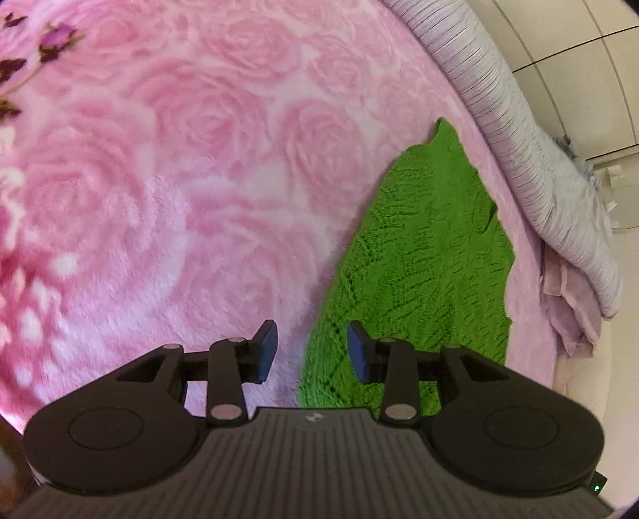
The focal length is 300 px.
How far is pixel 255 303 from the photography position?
0.192m

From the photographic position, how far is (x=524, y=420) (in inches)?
1.87

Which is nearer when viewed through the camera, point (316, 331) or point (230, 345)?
point (230, 345)

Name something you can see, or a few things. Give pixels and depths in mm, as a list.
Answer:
- ribbed grey duvet roll (551,188): 642 mm

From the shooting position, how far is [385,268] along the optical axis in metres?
0.251

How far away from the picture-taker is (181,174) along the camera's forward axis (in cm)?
17.6

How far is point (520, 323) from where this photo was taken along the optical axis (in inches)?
22.07

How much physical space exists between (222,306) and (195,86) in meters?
0.166

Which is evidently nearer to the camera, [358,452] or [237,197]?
[358,452]

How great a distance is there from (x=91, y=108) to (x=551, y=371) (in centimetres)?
129.8

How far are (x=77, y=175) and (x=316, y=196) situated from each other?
18.2 centimetres

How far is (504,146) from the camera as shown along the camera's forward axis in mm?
566

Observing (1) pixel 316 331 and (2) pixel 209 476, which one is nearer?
(2) pixel 209 476

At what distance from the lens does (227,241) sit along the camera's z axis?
0.188 m

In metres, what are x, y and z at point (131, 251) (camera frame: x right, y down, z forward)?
(-0.104, -0.002, 0.149)

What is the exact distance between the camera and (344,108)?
29.7 centimetres

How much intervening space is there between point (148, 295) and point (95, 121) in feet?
0.391

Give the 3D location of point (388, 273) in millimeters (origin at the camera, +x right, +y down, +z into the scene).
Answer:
(66, 16, 252)
